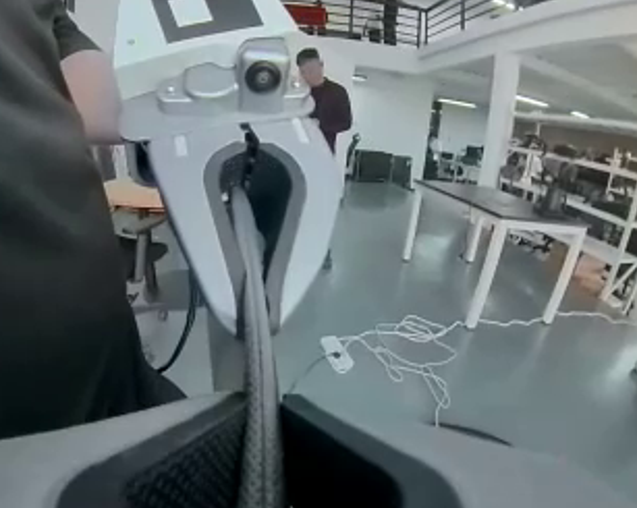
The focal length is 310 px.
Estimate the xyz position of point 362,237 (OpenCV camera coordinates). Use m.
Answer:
(0.386, -0.145, 2.776)

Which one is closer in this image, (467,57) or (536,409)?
(536,409)

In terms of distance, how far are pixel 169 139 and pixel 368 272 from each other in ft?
6.570

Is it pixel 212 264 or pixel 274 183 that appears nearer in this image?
pixel 212 264

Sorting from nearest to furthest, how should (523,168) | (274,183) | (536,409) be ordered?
(274,183)
(536,409)
(523,168)

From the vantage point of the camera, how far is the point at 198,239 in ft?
0.446

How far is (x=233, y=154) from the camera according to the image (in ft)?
0.532

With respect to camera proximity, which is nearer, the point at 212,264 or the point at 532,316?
the point at 212,264

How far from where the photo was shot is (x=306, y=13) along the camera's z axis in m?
4.049

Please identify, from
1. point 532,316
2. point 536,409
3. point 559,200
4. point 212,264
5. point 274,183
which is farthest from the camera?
point 532,316

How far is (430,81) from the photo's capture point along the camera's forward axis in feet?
17.898

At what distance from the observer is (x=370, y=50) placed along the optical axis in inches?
168.17

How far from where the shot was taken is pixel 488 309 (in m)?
1.804

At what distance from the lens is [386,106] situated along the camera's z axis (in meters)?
5.540

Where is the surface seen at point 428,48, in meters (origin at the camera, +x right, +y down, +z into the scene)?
(1.719, -3.002, 4.087)

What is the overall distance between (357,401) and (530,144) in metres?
3.130

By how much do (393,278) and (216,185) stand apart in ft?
6.546

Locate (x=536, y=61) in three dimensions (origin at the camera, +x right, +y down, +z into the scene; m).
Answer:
(2.799, -2.326, 3.196)

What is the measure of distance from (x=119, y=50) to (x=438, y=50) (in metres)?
5.039

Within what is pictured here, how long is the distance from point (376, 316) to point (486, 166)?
8.896ft

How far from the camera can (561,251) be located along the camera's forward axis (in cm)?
297.2

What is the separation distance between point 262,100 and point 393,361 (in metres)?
1.312

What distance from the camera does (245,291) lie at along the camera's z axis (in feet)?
0.426
